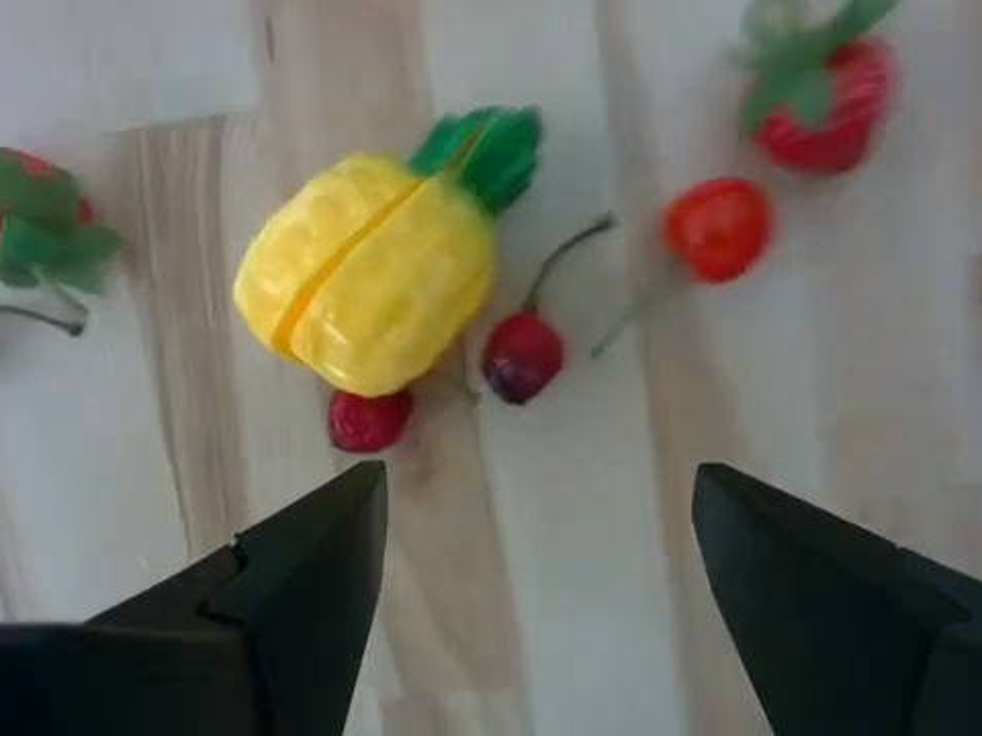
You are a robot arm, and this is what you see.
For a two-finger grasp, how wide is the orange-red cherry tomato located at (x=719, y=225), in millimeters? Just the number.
24
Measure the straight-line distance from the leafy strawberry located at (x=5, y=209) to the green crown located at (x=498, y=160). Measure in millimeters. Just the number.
109
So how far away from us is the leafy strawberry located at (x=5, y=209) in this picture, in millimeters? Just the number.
143
